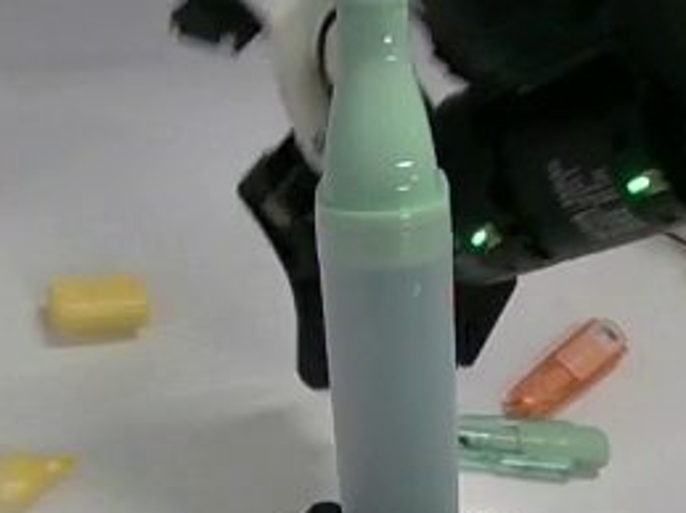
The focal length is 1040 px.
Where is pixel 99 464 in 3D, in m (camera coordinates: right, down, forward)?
(-0.099, 0.085, 0.428)

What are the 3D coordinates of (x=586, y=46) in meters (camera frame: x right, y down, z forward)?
(0.061, -0.052, 0.262)

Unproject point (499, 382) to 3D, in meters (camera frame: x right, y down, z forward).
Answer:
(0.078, 0.063, 0.512)

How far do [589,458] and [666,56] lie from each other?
278 mm

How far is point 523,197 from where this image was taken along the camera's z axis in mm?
296

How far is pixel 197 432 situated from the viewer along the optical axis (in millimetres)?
449

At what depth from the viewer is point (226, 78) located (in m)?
0.599

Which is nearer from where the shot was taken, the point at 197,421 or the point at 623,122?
the point at 623,122

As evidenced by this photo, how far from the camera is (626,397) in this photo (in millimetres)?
529

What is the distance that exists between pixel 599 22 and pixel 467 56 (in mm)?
35

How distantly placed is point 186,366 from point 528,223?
0.714ft

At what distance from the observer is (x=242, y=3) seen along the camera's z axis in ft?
1.060

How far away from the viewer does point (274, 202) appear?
339 millimetres

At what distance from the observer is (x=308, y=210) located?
338 mm

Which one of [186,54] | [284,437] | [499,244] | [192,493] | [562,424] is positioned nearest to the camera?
[499,244]

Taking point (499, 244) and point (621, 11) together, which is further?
point (499, 244)

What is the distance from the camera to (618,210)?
281 millimetres

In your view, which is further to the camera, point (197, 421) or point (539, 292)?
point (539, 292)

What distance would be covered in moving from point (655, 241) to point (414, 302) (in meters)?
0.538

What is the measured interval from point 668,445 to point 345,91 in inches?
18.04

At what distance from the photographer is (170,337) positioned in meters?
0.478

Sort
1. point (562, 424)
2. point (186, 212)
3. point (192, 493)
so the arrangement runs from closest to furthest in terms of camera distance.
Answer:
point (192, 493) < point (562, 424) < point (186, 212)

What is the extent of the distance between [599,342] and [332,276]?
44.7 centimetres
